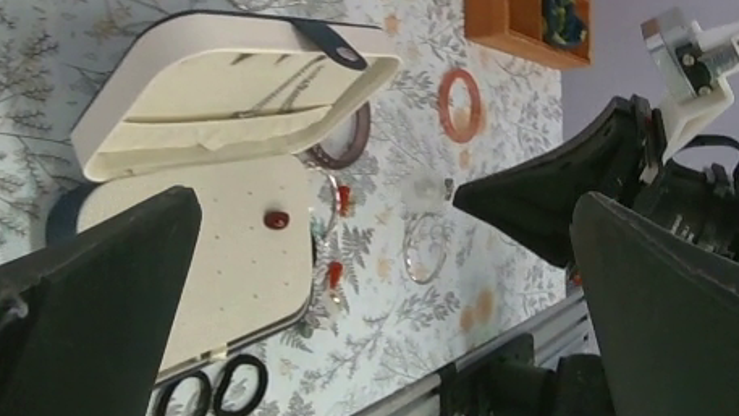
1. Which half, top or bottom, does the case at (211, 106) occupy after the frame is given a three-quarter turn clockwise?
bottom
2. If the robot grabbed at the view's centre and missed the case at (211, 106), which way should the next attempt move, left or right?
left
